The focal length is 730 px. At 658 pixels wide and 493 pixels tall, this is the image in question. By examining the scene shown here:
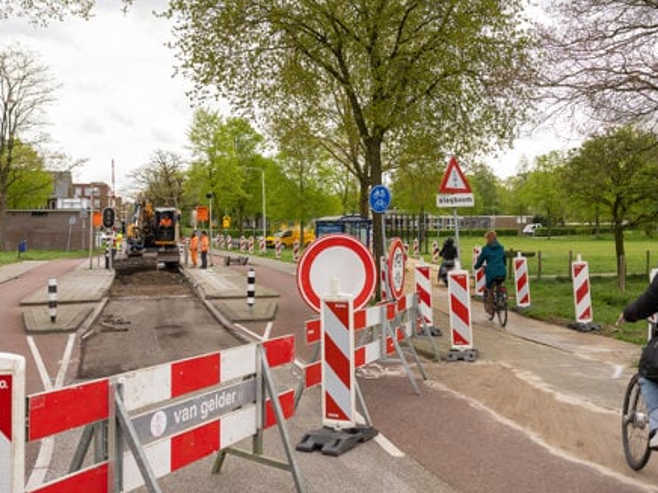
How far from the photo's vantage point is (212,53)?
1672 centimetres

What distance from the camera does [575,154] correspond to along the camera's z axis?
21168mm

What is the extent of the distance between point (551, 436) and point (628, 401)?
1.02 meters

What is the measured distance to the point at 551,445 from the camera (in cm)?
617

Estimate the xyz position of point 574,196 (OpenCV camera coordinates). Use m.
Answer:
(7.55, -1.53, 22.04)

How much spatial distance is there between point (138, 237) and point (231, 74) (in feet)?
66.7

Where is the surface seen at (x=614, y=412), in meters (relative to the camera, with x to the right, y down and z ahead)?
(2.98, 1.73, 7.37)

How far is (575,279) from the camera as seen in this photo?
533 inches

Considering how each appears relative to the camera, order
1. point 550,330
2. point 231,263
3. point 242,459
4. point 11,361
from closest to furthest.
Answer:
1. point 11,361
2. point 242,459
3. point 550,330
4. point 231,263

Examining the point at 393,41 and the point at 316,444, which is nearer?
the point at 316,444

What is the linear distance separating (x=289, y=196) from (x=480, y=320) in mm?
38050

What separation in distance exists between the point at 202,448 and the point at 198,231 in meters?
29.3

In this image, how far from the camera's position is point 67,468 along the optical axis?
5684 millimetres

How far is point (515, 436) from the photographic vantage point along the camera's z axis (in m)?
6.48

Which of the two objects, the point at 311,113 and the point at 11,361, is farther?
the point at 311,113

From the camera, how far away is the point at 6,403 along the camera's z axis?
9.58 feet

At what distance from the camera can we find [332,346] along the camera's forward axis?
622 centimetres

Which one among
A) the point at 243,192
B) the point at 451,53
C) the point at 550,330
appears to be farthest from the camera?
the point at 243,192

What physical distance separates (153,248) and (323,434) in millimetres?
28740

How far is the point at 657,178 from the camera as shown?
2028cm

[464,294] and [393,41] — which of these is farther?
[393,41]

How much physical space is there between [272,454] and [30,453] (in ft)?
6.53

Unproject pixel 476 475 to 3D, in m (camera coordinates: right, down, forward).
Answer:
(1.10, 1.72, 5.34)
